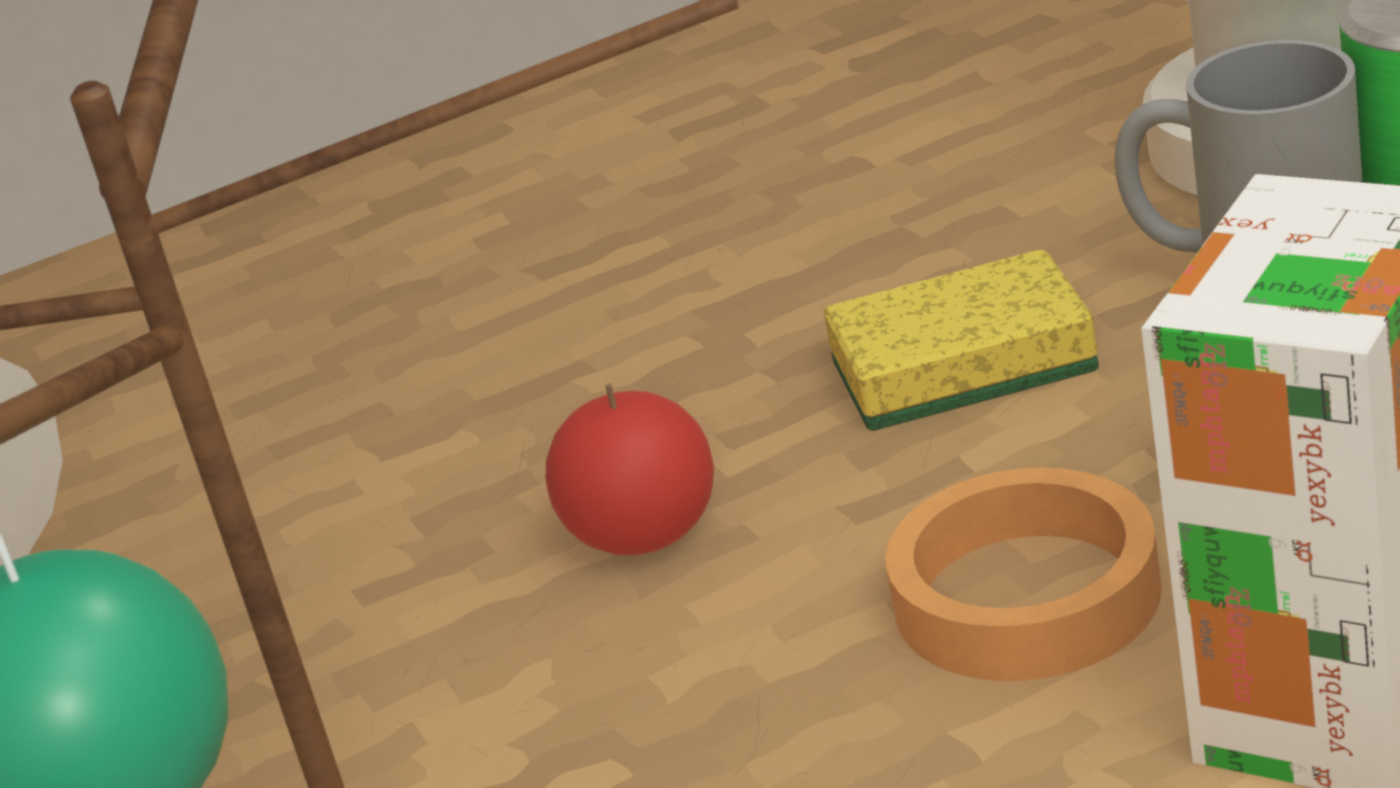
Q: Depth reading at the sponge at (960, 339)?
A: 105 cm
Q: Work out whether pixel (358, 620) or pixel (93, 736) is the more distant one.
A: Pixel (358, 620)
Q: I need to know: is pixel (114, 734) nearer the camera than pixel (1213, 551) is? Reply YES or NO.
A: YES
